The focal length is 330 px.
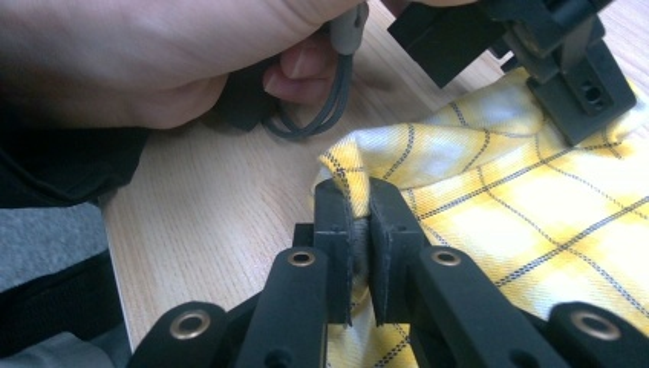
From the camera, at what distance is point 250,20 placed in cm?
7.5

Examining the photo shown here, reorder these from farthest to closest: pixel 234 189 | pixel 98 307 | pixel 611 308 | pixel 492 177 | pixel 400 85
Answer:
1. pixel 98 307
2. pixel 400 85
3. pixel 234 189
4. pixel 492 177
5. pixel 611 308

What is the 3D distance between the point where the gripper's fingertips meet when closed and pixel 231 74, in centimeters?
6.2

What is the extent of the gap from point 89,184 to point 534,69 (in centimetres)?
15.1

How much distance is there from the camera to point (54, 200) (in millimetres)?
104

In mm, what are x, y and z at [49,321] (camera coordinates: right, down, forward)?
(-186, 93, 224)

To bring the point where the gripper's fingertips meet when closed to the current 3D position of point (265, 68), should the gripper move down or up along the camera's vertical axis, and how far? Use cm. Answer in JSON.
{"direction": "up", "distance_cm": 4.6}

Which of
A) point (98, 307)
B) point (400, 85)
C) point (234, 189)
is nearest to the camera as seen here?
point (234, 189)

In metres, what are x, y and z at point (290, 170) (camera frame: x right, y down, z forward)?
(-0.013, -0.005, 0.128)

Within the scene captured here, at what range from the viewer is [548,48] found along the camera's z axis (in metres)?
0.085

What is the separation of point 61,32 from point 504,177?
12.4 centimetres

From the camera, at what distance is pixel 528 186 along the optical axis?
10.0 cm

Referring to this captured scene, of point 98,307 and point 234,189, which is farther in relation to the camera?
point 98,307

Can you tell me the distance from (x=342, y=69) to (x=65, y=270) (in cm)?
27.1

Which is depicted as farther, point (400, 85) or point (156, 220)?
point (400, 85)

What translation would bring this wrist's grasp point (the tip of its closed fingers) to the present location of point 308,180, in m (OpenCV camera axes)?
(-0.015, -0.008, 0.014)

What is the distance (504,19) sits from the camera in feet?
0.276

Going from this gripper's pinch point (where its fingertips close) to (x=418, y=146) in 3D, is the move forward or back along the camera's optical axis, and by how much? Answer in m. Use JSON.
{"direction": "back", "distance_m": 0.025}

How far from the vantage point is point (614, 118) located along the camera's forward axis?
11.4 centimetres

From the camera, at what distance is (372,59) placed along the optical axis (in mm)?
166

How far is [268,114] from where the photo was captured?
13.9 cm

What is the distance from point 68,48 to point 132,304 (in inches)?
2.86

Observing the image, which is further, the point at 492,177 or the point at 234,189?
the point at 234,189

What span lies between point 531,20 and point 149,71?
0.097 metres

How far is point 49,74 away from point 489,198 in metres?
0.126

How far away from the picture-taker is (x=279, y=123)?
0.460 ft

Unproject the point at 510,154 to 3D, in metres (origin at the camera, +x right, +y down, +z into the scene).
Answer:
(0.058, -0.009, 0.103)
